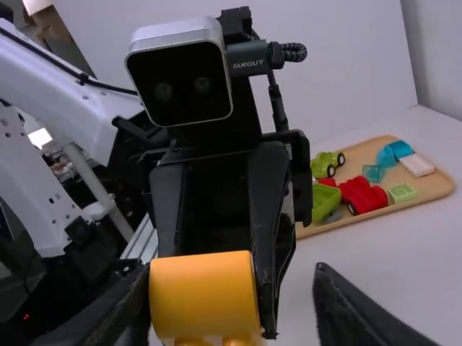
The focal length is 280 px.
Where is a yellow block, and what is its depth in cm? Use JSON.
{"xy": [203, 295], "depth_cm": 8.5}
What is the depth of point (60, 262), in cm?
37.6
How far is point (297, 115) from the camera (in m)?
0.767
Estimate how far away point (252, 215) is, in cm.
12.3
